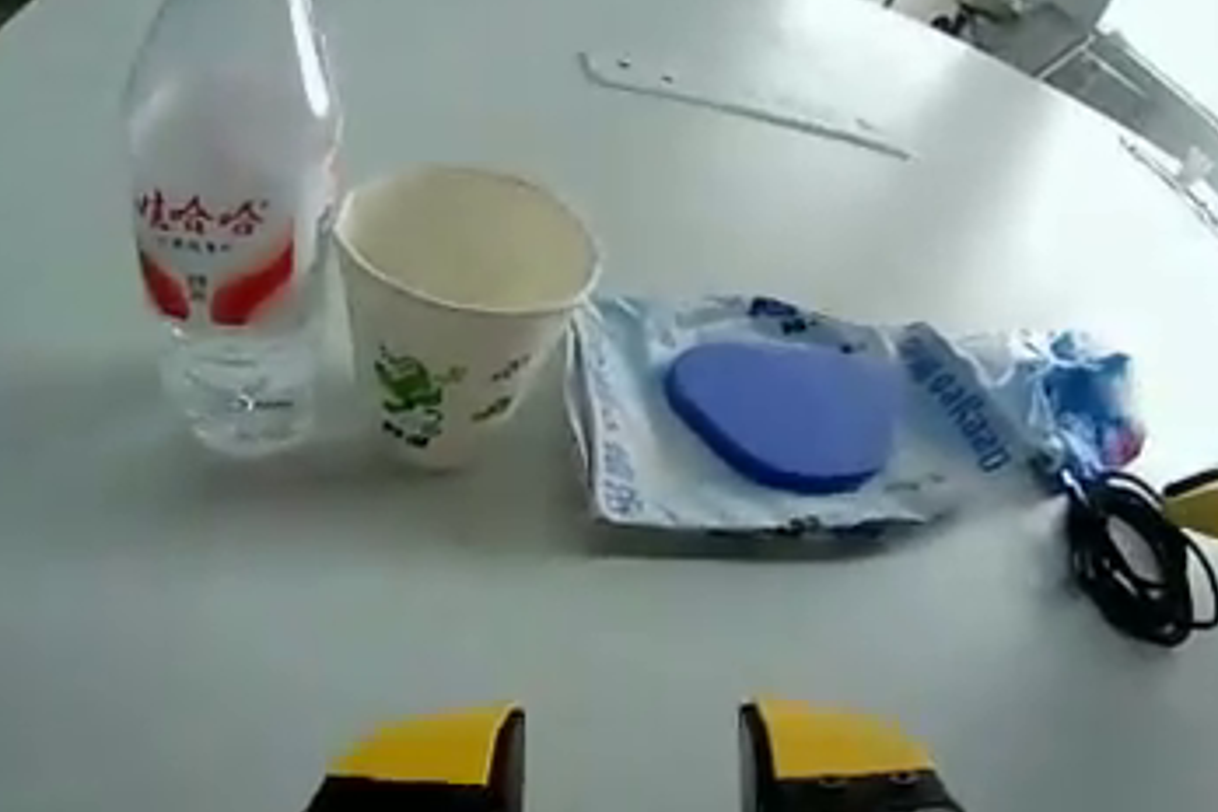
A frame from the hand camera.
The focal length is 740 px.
Operator: Identify whichever of the blue round lid and the paper cup lies farther from the camera.
Robot: the blue round lid
Operator: How much is the width of the paper cup? Roughly is fine.
Robot: 67 millimeters
Operator: what's the real distance the paper cup at (467,267) to the blue round lid at (796,418)
Roughly is fine.
Robot: 143 millimeters
